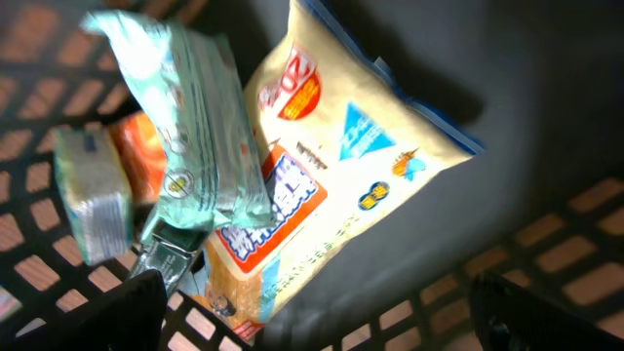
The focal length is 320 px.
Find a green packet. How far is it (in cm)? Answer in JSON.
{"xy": [176, 62], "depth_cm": 14.0}
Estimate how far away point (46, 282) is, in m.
0.189
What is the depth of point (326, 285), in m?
0.252
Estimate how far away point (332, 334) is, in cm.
25.7
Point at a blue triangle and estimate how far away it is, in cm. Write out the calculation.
Pixel: (358, 145)
Opposite edges: (340, 159), (373, 122)
Size in pixels = √((373 − 340)² + (159 − 122)²) = 50 px
Actual size ≈ 2.7 cm
Distance = focal length × actual size ÷ size in pixels = 320 × 2.7 ÷ 50 = 17.3 cm
